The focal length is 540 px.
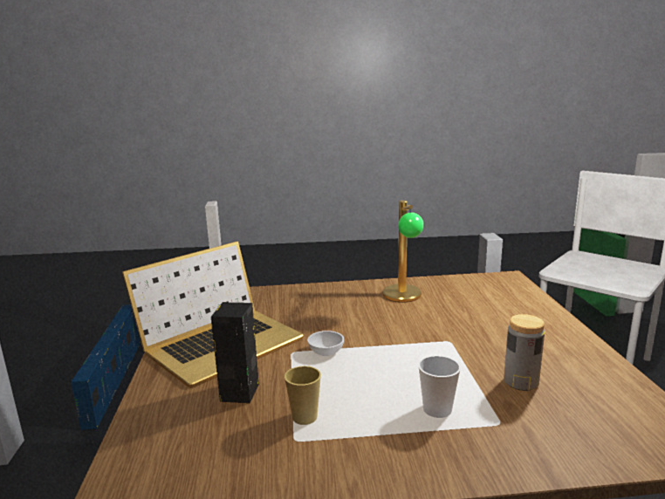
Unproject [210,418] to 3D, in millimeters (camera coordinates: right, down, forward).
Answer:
(-245, 340, 1094)

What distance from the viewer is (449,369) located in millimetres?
1099

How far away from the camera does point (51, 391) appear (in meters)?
2.43

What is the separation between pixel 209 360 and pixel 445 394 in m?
0.57

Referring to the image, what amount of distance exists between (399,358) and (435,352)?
0.10m

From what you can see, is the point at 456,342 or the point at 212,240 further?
the point at 212,240

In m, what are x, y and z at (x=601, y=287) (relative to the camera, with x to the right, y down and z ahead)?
(1.097, 0.155, 2.207)

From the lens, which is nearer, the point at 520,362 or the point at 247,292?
the point at 520,362

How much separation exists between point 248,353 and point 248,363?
0.066ft

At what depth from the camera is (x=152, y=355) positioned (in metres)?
1.32

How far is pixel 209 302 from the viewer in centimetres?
146.9

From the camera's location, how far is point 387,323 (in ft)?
4.86

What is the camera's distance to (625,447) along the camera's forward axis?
975 mm

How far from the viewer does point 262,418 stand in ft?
3.57

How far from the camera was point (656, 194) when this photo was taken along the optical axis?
7.684 feet

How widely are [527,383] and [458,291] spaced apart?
0.56 m

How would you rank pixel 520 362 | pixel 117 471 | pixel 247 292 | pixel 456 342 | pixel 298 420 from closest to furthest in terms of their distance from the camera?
pixel 117 471 → pixel 298 420 → pixel 520 362 → pixel 456 342 → pixel 247 292
